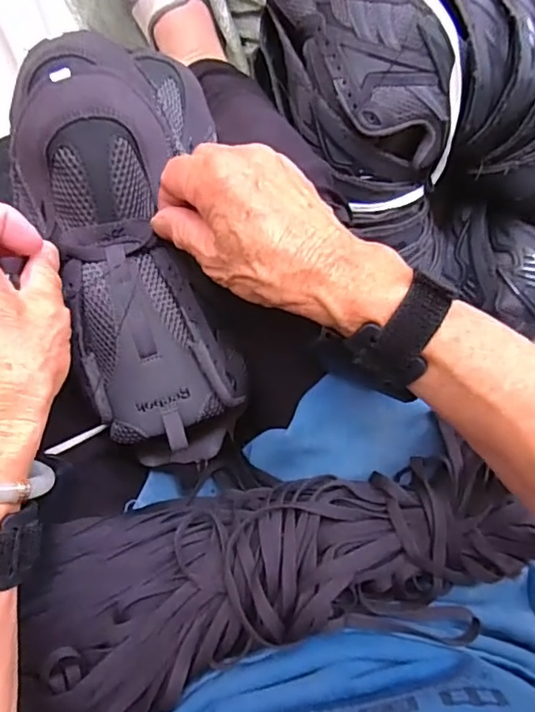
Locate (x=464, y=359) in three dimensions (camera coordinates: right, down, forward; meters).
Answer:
(0.086, 0.003, 0.253)

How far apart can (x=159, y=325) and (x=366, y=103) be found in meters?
0.324

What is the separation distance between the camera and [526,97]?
54.7cm

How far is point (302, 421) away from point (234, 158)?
160 mm

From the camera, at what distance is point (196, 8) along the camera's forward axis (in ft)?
2.013

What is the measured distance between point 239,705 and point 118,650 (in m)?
0.077

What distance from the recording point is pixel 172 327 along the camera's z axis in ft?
1.109

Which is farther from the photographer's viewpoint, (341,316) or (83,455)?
(83,455)

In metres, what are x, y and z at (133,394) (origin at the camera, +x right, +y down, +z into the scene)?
(-0.082, 0.024, 0.336)

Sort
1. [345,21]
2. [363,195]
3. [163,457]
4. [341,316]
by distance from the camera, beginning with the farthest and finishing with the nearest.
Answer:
[363,195], [345,21], [163,457], [341,316]

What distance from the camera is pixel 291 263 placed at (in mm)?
266

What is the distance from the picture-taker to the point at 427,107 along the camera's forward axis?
20.82 inches

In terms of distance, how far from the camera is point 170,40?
61.7 centimetres

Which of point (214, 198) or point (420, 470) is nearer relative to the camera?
point (214, 198)

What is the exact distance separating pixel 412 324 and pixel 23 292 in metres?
0.184

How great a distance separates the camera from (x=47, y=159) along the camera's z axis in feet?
1.004

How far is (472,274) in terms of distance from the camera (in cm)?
68.6

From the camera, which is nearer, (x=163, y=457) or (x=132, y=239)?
(x=132, y=239)

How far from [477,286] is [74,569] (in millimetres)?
553

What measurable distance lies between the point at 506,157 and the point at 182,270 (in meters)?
0.417

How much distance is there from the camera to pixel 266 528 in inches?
13.14

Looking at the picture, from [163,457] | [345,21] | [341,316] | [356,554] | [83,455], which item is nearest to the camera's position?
[341,316]

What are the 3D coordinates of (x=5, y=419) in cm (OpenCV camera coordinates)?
(-11.7, 2.9, 24.2)
